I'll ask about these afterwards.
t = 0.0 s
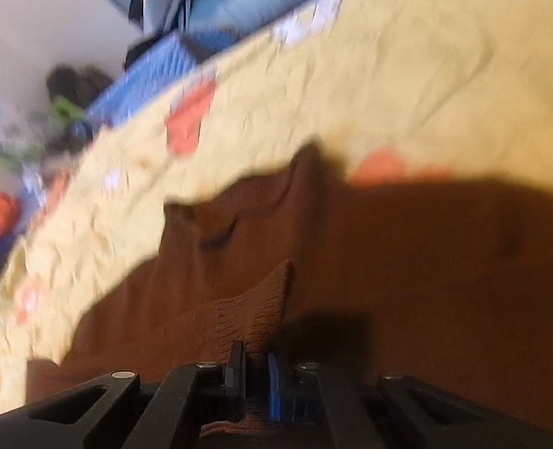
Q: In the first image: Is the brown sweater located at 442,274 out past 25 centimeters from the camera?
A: No
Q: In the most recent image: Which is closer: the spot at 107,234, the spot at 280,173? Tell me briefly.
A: Going with the spot at 280,173.
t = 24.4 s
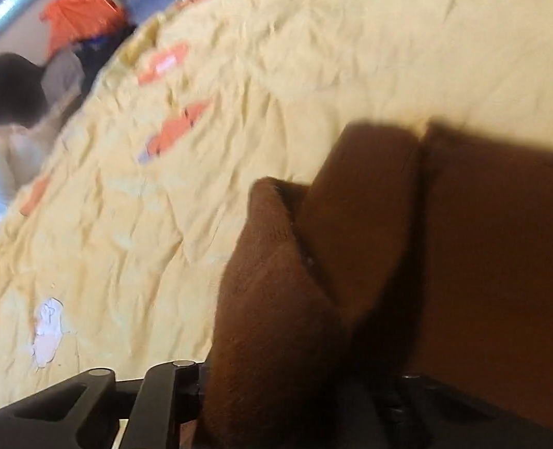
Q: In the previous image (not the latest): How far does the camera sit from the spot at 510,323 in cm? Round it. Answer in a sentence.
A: It's roughly 13 centimeters from the lens.
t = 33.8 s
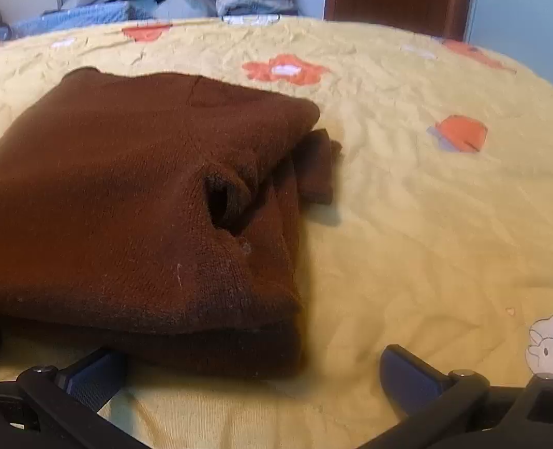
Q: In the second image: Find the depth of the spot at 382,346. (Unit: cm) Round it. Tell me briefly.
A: Estimated at 15 centimeters.
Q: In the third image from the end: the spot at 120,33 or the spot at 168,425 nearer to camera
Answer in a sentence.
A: The closer one is the spot at 168,425.
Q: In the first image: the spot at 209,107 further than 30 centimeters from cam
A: Yes
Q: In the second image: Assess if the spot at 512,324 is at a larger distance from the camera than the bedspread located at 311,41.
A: No
